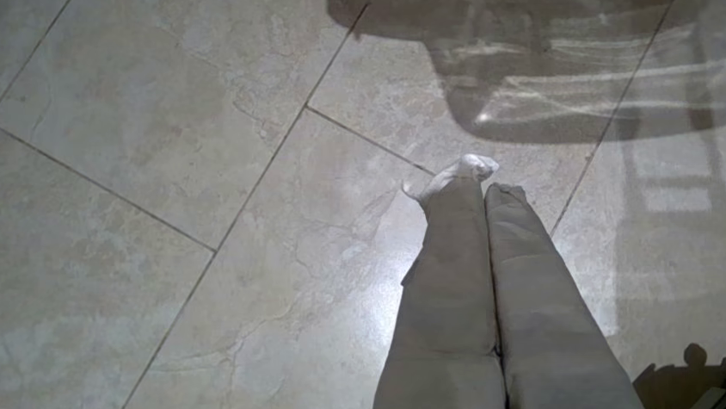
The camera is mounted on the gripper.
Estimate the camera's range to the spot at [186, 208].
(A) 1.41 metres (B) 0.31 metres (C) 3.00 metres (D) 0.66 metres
D
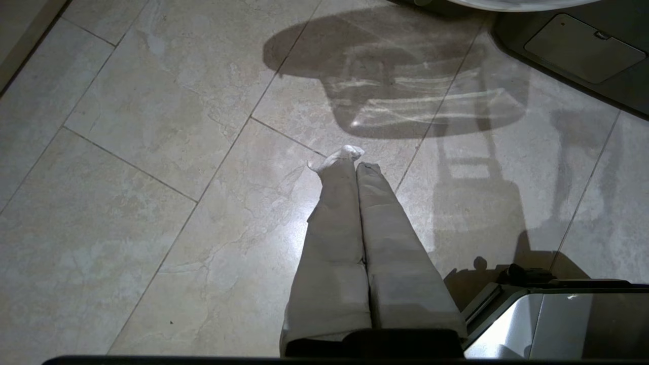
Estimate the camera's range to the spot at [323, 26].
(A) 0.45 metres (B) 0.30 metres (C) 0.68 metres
C
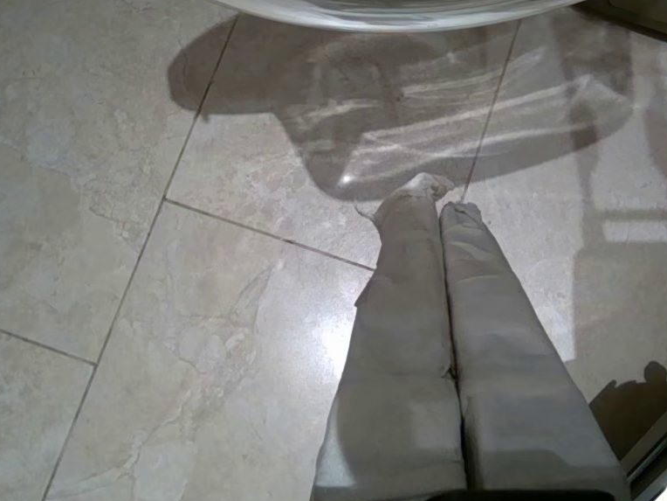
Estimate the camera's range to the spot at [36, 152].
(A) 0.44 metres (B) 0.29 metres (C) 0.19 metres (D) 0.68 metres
D
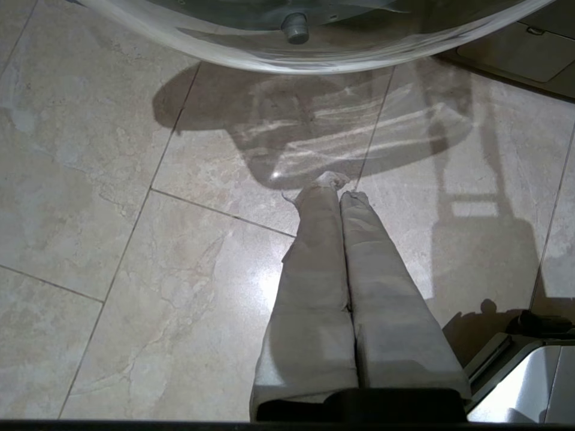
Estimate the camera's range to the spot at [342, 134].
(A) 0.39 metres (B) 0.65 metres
B
